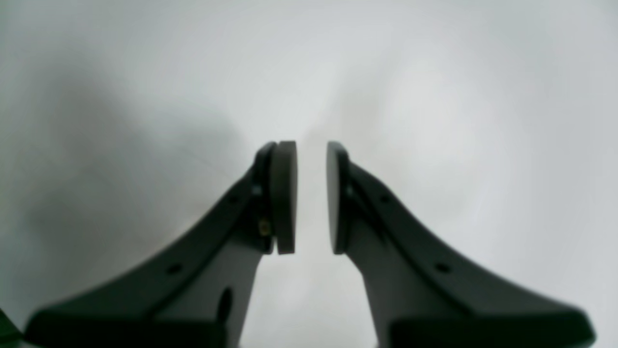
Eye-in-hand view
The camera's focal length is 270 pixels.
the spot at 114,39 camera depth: 8.7 in
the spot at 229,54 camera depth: 9.1 in
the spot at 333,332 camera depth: 7.9 in
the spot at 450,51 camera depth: 9.9 in
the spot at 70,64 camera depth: 8.5 in
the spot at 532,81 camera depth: 10.0 in
